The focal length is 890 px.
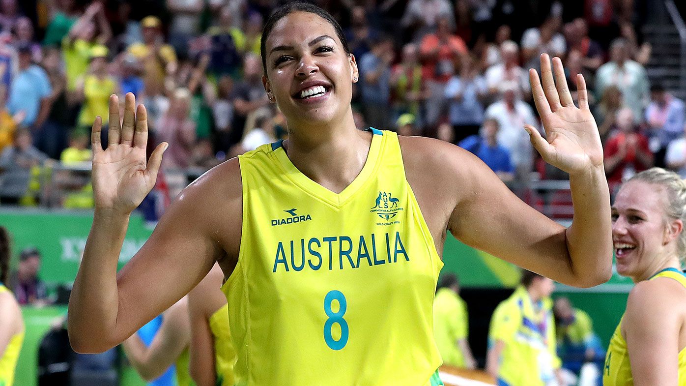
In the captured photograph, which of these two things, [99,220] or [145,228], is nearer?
[99,220]

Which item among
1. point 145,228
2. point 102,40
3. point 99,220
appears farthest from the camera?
point 102,40

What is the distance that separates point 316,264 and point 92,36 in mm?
10476

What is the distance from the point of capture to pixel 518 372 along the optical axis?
799 cm

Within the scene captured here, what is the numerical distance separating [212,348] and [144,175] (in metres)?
1.59

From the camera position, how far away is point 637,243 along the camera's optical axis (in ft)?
11.0

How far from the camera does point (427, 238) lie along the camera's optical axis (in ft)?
8.45

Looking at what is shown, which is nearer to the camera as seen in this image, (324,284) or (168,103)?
(324,284)

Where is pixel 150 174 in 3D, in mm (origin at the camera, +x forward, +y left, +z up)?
(2439, 531, 51)

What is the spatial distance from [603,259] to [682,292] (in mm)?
730

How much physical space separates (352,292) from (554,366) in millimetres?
6015

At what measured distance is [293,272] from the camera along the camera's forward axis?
8.22 feet

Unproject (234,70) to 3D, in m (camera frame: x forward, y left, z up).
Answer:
(11.85, 1.45, 1.64)

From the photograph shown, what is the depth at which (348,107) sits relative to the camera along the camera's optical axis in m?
2.69

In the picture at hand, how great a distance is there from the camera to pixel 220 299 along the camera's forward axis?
379 cm

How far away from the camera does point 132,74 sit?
10.9 meters

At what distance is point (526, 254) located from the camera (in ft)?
8.86

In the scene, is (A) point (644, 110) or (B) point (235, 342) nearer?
(B) point (235, 342)

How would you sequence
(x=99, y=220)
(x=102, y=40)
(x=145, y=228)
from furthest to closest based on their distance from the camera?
(x=102, y=40)
(x=145, y=228)
(x=99, y=220)

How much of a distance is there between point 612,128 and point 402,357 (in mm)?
9220

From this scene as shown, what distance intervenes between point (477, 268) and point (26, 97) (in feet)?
19.0

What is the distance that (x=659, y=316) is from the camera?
3012mm

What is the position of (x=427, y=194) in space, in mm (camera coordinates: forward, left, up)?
(2664, -255, -4)
